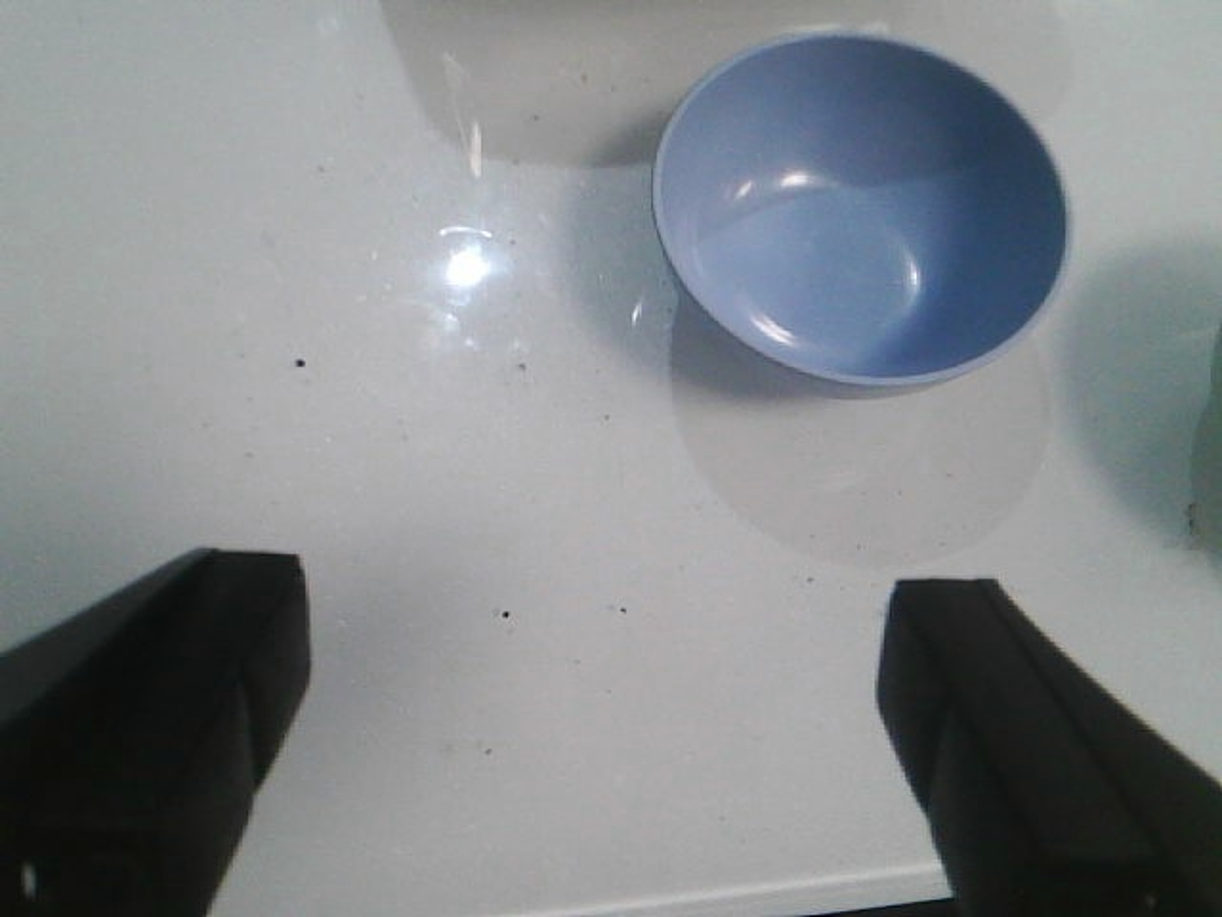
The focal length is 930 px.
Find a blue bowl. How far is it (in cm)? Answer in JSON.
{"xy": [860, 209], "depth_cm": 35.7}
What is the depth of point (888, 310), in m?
0.344
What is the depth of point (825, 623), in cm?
30.5
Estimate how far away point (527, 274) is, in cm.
34.9
